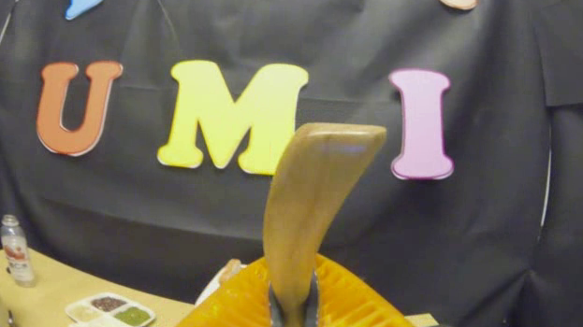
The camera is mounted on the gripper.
Which is closer to the camera if you compare point 262,163 and the wooden spoon at 311,206? Answer: The wooden spoon at 311,206.
Point 103,227 — depth (cm)? Answer: ~64.5 cm.
What's the range from the camera to point 339,24 (cm)? Answer: ~70.1 cm.
